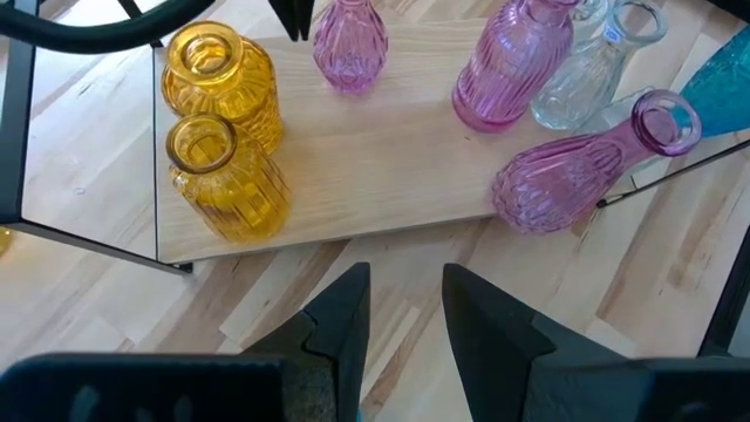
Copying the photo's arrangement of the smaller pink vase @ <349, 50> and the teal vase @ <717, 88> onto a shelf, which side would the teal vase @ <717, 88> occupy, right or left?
right

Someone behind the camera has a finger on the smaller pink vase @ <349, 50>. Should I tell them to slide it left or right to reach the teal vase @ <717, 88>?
right

